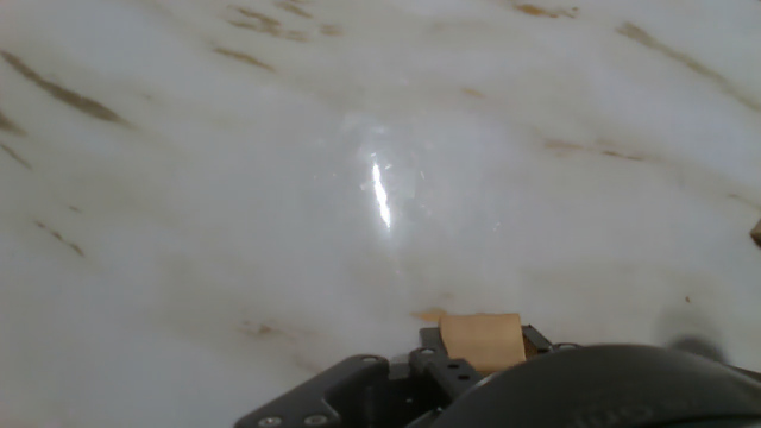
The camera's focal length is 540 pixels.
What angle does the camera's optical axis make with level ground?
82 degrees
